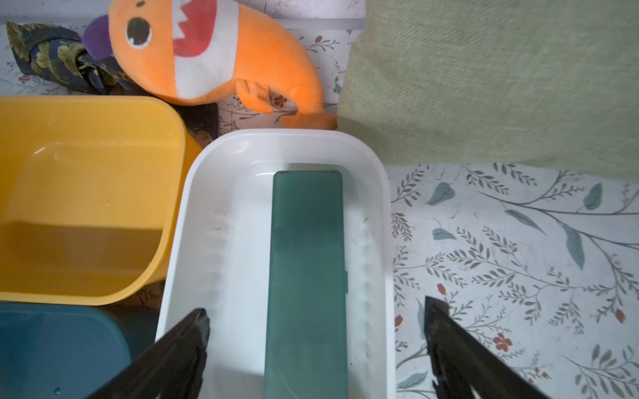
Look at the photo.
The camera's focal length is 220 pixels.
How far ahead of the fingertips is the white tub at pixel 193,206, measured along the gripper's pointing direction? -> 4.0 inches
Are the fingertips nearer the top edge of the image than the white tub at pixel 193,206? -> no
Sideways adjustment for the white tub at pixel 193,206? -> 4.2 inches left
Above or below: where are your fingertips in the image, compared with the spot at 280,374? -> above
